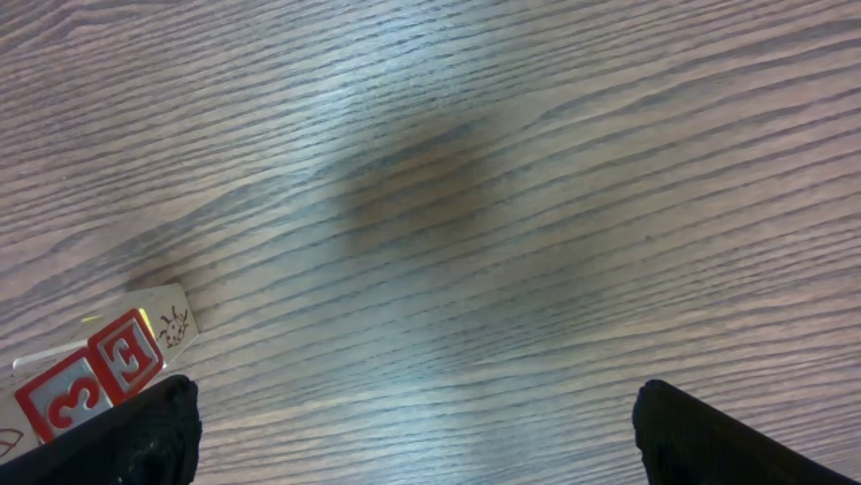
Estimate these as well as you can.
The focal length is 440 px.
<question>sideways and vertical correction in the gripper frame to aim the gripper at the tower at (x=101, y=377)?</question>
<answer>Left 119 mm, down 40 mm.</answer>
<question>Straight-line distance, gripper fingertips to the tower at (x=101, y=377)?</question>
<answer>About 135 mm.</answer>
